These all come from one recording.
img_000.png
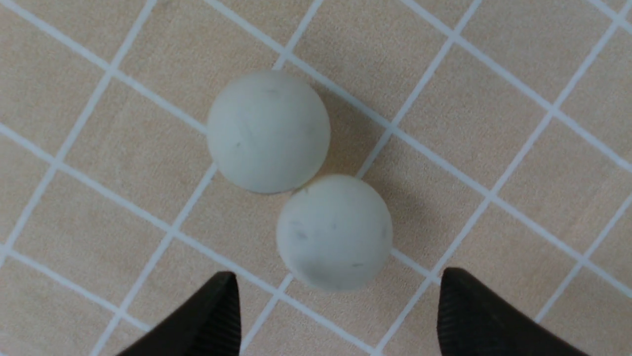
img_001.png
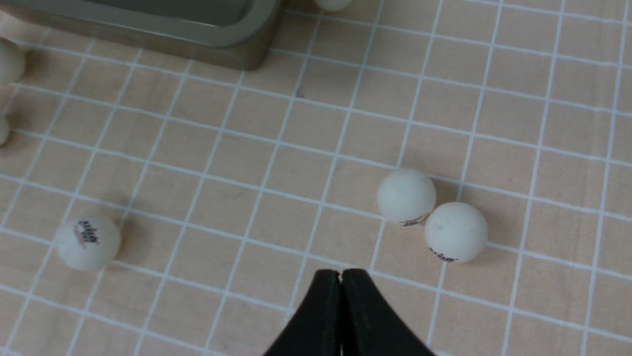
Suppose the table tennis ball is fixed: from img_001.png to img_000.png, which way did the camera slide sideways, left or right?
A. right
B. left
A. right
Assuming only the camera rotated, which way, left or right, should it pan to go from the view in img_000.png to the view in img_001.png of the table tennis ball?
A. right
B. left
B. left
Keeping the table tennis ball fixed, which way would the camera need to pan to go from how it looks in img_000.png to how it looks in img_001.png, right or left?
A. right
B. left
B. left
